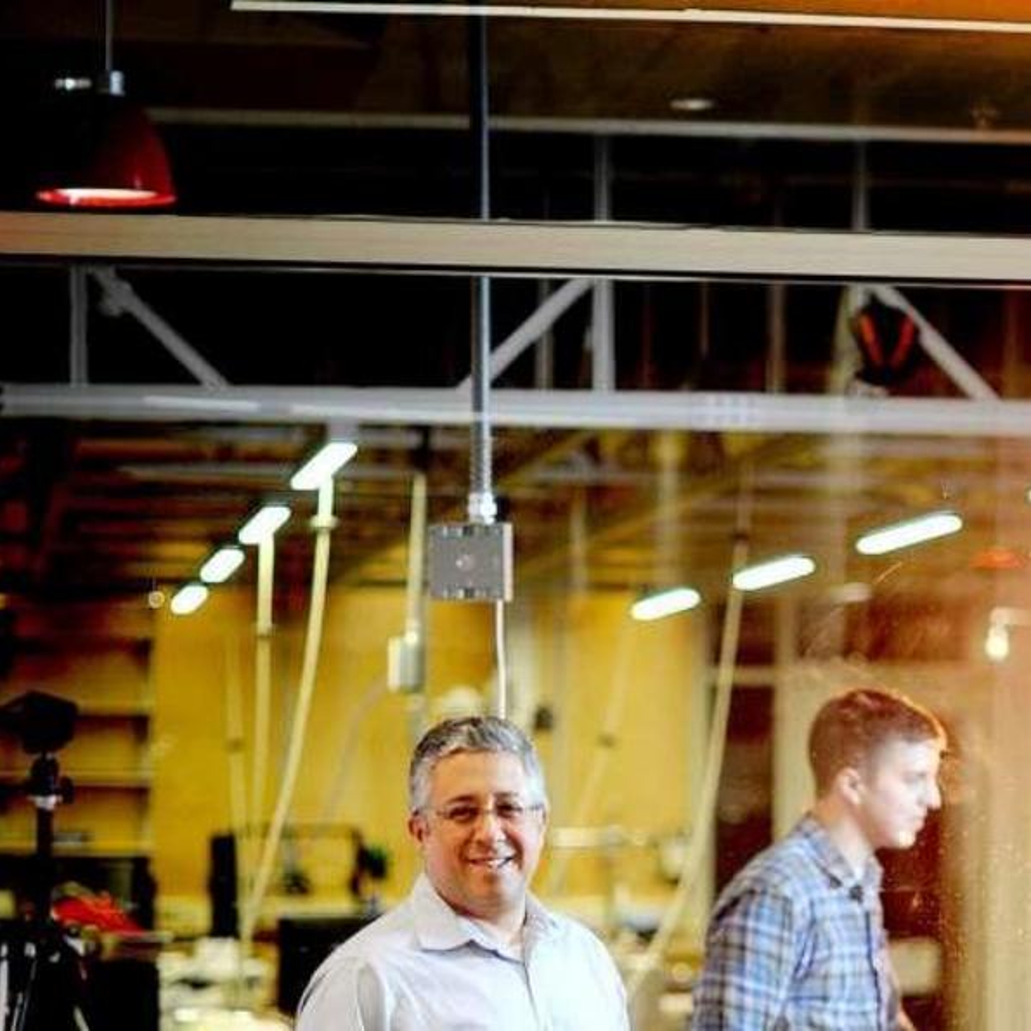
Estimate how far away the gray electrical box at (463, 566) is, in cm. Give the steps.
Edges: (425, 561), (513, 561)
Actual size ≈ 15.9 cm
Size in the image = 513 − 425 = 88 px
Focal length ≈ 2610 px
Depth = focal length × actual size / size in the image = 2610 × 15.9 / 88 = 471.6 cm
